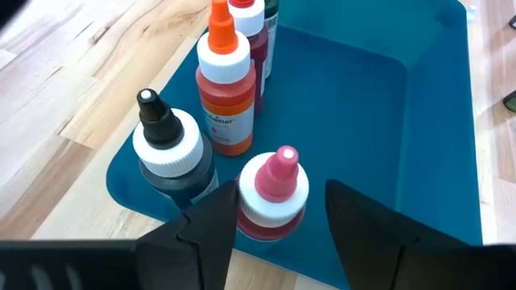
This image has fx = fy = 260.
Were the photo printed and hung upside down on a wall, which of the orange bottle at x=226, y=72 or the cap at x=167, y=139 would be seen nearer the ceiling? the cap
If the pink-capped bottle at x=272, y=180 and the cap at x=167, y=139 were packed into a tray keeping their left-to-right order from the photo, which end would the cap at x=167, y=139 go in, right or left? left
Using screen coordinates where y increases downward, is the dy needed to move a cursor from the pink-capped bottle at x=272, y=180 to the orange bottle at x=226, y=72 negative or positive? negative
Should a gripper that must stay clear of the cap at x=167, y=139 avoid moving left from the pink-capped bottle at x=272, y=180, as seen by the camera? yes
